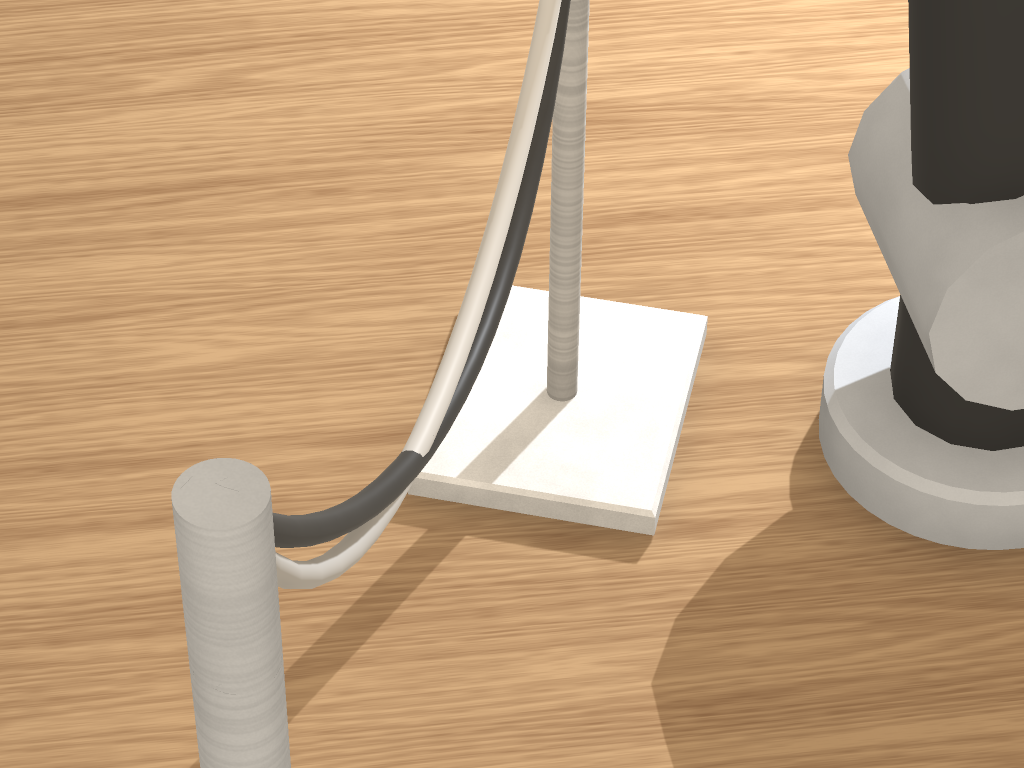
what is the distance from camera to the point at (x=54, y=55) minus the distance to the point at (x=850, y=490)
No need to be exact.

Approx. 0.2 m.

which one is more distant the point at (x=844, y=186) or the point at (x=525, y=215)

The point at (x=844, y=186).

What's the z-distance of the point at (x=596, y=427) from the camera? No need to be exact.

Approx. 1.3 m.

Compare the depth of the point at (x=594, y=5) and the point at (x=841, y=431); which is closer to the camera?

The point at (x=841, y=431).

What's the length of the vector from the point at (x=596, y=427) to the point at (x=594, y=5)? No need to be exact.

Approx. 0.3 m.

